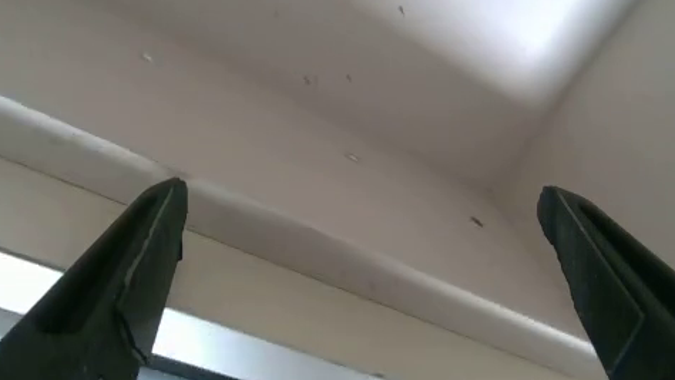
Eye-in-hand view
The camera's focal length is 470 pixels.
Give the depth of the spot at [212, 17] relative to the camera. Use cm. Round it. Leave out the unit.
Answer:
24
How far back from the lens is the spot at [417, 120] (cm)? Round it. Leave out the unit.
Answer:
27
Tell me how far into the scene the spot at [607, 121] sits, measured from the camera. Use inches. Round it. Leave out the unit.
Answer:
9
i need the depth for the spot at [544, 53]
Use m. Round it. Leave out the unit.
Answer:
0.25
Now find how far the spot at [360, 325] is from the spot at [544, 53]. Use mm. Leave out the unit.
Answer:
186
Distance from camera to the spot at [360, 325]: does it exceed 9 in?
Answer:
No.
